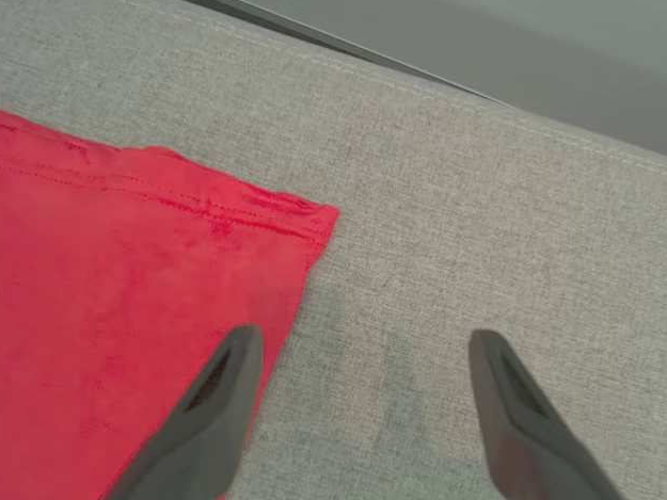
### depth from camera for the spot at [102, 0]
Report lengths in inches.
9.2 in

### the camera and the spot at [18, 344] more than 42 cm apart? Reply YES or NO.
NO

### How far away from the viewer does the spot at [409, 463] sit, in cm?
18.9 cm

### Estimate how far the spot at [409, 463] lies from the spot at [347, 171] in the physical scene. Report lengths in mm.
118 mm

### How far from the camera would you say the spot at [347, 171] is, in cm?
21.8 cm

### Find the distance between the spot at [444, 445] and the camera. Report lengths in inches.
7.5 in

